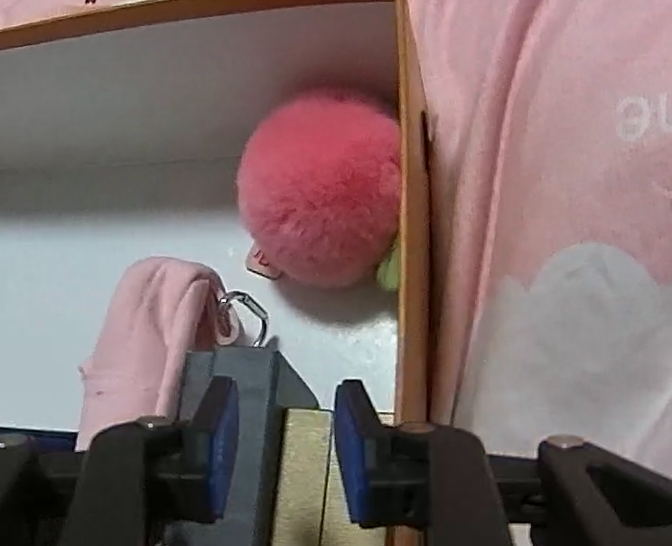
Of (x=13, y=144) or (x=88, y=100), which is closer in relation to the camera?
(x=88, y=100)

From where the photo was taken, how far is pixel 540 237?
233 mm

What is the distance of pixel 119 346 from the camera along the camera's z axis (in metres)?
0.23

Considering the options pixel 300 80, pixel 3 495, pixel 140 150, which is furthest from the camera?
pixel 140 150

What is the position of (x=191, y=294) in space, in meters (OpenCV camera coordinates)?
(-0.054, 0.008, 0.250)

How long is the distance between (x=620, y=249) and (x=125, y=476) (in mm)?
178

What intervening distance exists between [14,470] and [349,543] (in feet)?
0.50

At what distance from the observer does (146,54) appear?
0.28m

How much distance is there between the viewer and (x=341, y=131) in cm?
27.3

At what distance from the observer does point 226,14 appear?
26.1cm

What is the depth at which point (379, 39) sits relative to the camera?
266 millimetres

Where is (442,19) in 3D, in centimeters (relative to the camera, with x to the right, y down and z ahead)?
(5.6, -12.9, 32.9)

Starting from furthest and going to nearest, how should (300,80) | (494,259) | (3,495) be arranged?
(300,80) → (494,259) → (3,495)

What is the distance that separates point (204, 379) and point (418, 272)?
81mm

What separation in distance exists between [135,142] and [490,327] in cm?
21.5

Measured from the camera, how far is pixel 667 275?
19.8cm

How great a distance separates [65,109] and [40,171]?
7.2 cm

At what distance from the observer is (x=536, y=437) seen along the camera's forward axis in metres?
0.23

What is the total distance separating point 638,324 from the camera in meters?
0.20

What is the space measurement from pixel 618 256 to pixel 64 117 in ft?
0.91

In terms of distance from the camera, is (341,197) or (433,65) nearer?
(341,197)

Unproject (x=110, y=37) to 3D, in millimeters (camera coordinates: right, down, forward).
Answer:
(-99, -103, 275)

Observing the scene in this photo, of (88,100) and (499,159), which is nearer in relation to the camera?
(499,159)
